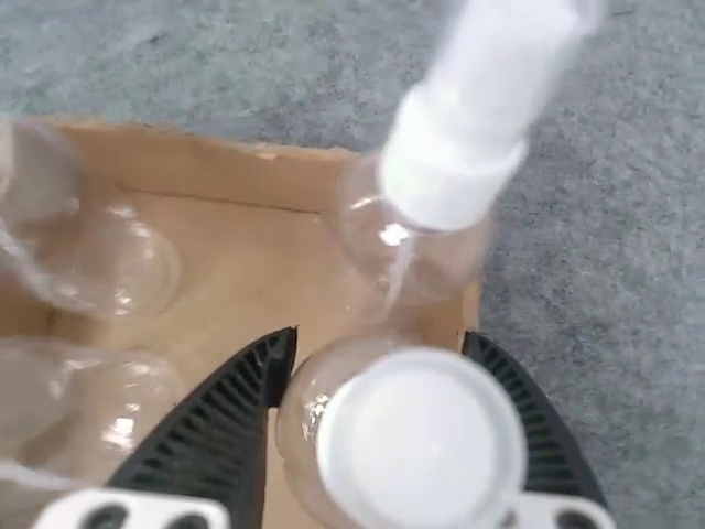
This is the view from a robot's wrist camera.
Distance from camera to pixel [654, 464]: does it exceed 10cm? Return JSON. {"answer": true}
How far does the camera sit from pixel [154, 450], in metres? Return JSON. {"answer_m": 0.084}
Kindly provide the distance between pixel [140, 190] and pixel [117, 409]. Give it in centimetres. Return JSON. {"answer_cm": 10.5}
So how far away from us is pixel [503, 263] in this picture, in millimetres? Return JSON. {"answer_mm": 248}
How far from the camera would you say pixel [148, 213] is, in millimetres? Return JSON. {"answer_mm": 247}
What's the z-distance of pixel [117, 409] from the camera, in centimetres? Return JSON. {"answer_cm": 21.3}
